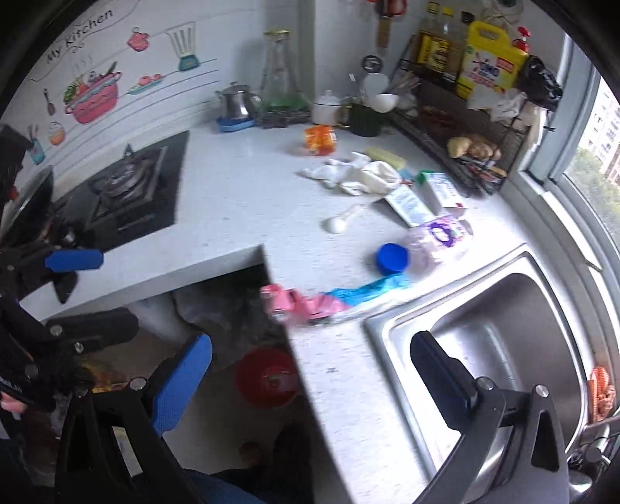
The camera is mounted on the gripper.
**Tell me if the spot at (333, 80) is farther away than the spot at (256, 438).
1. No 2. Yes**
1

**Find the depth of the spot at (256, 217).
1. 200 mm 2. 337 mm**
2

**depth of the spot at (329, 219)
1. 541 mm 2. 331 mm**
2

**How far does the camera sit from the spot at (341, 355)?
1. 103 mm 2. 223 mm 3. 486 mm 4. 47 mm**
2

